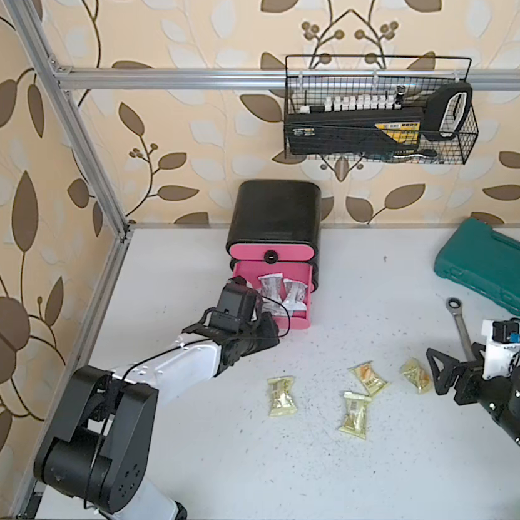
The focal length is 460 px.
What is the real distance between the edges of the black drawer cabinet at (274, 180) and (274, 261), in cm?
23.1
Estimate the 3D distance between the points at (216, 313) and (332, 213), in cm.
58.5
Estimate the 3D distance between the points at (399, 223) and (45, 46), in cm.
89.0
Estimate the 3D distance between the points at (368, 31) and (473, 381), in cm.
66.4
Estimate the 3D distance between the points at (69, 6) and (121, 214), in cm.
51.5
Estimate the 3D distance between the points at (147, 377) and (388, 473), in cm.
52.1
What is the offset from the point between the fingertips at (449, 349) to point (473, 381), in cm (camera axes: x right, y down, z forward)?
0.6, 3.2, -10.3
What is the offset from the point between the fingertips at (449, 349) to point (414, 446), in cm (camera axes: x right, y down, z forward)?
-4.9, 19.2, 5.7
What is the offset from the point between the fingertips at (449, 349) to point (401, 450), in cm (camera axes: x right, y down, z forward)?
-7.4, 19.8, 5.4
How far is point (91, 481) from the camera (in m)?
0.450
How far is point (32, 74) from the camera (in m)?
0.906
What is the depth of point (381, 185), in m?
1.162
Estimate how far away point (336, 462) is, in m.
0.848
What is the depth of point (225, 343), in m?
0.676
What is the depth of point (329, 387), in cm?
94.0
